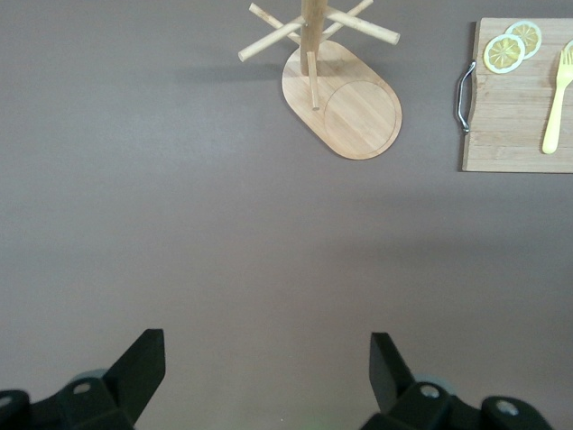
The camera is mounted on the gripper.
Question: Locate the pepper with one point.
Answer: no pepper in this image

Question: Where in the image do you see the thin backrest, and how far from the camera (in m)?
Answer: no thin backrest visible

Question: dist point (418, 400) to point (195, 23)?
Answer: about 0.624 meters

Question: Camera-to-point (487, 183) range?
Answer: about 0.598 meters

